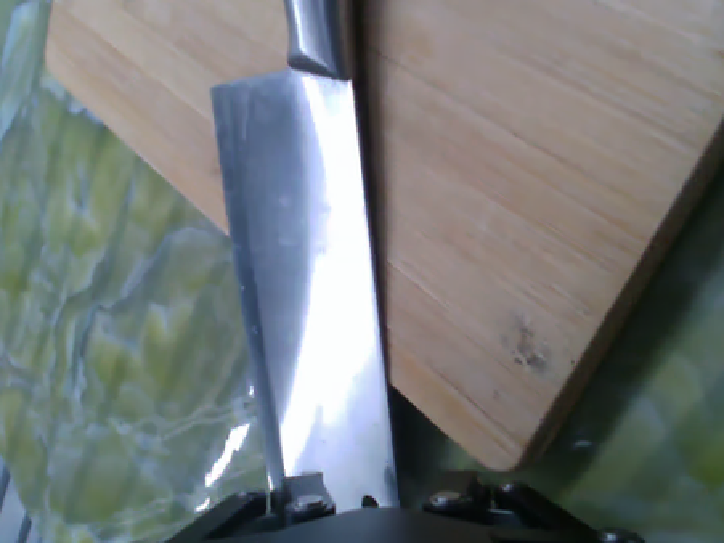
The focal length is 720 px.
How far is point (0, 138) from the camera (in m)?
0.478
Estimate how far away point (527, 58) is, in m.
0.209
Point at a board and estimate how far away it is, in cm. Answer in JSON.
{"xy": [559, 106], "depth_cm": 20.4}
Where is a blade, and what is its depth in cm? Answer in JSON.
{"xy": [284, 111], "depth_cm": 26.4}
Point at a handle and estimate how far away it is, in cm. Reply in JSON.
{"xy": [320, 55], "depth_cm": 24.1}
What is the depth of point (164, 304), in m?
0.374
